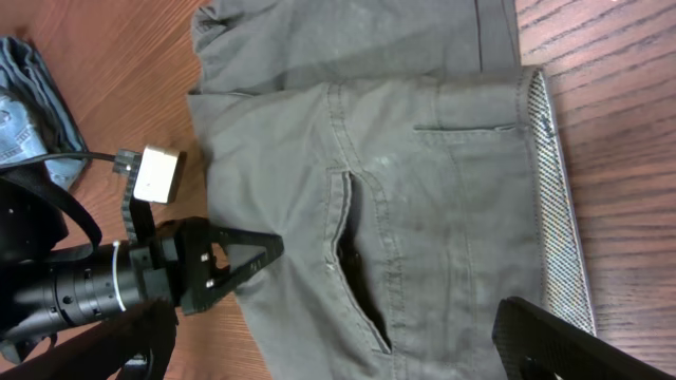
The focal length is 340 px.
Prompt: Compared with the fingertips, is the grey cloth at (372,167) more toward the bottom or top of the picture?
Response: Top.

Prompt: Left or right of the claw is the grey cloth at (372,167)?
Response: Right.

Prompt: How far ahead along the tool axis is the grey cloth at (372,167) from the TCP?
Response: ~140 mm.

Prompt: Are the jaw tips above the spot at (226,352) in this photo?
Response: Yes.

